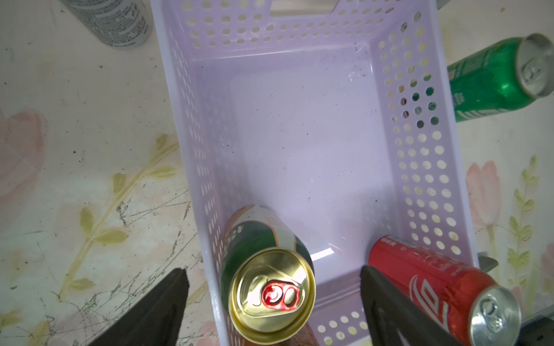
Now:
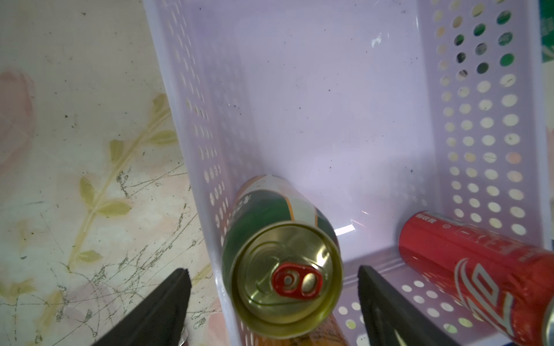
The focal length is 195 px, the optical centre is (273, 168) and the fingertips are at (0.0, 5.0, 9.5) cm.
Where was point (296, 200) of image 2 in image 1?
[280, 230]
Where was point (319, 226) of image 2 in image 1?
[297, 251]
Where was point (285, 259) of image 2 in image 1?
[271, 278]
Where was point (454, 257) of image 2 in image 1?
[409, 275]
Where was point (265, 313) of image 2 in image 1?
[256, 323]
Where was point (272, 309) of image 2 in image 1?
[261, 320]
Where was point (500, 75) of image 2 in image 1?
[432, 130]
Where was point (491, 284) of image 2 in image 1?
[433, 295]
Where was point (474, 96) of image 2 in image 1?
[416, 141]
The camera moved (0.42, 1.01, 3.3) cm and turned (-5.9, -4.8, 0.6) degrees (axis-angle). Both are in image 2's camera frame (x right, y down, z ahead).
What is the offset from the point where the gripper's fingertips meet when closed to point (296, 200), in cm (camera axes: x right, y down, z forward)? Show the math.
Match in image 1: (280, 230)
Lens distortion: small
Corrected for the turn = (280, 230) rotated by (5.9, 4.8, -0.6) degrees = (297, 209)
Parallax in y = 209 - 200 = 9 px, too small to triangulate
Depth ~ 10.5 cm
Right of the camera = (x - centre x) * depth / focal length = (296 - 273) * 10.5 / 195 = 1.2 cm
Down from the camera = (y - centre y) * depth / focal length = (200 - 168) * 10.5 / 195 = 1.7 cm
From the fingertips = (right, down, depth) - fingertips = (1.2, 1.7, 10.5) - (0.0, 5.0, 9.5) = (1.2, -3.3, 1.0) cm
Between the fingers? no
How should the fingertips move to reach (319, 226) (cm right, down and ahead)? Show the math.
Match in image 1: (297, 251)
Lens distortion: small
Corrected for the turn = (297, 251) rotated by (5.9, 4.8, -0.6) degrees = (313, 229)
Parallax in x = 313 - 319 = -6 px, too small to triangulate
Depth ~ 9.3 cm
Right of the camera ~ 2.2 cm
Down from the camera ~ 2.6 cm
From the fingertips = (right, down, depth) - fingertips = (2.2, 2.6, 9.3) - (0.0, 5.0, 9.5) = (2.2, -2.4, -0.2) cm
Between the fingers? no
